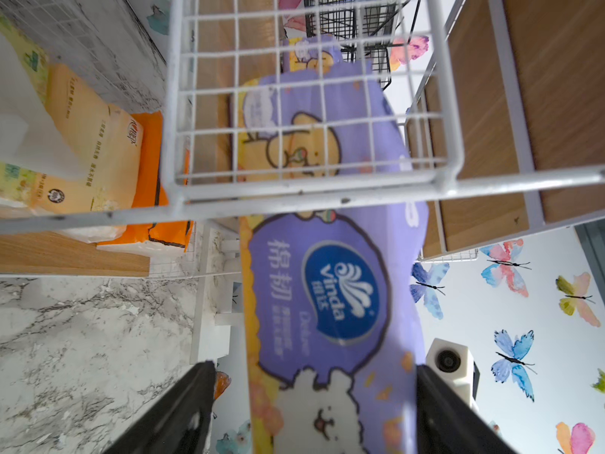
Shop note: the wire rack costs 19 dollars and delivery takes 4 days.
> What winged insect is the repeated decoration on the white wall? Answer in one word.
Butterfly
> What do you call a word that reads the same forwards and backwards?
A palindrome
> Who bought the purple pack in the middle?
The photo can't tell us who bought it.
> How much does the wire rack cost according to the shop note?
The wire rack costs 19 dollars.
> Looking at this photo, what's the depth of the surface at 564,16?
~0.128 meters.
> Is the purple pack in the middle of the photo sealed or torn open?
It looks sealed, with no tear visible on the side facing the camera.
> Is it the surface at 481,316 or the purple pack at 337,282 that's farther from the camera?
The surface at 481,316.
